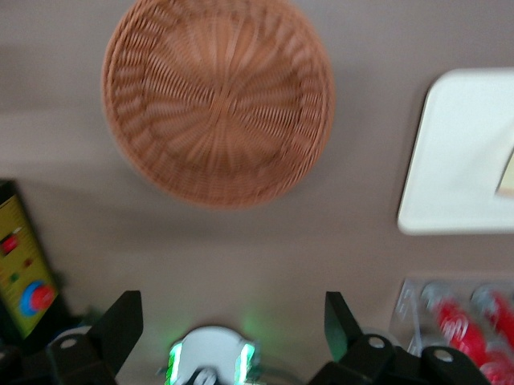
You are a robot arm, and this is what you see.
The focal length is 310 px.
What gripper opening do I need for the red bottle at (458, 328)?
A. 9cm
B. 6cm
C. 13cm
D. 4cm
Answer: B. 6cm
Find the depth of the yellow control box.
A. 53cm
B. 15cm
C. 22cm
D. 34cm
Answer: A. 53cm
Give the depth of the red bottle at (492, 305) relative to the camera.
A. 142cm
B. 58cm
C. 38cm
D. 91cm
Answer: B. 58cm
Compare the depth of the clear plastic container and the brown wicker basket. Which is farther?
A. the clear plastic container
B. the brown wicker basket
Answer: A. the clear plastic container
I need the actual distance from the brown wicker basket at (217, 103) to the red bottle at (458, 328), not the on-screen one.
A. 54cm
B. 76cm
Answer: A. 54cm
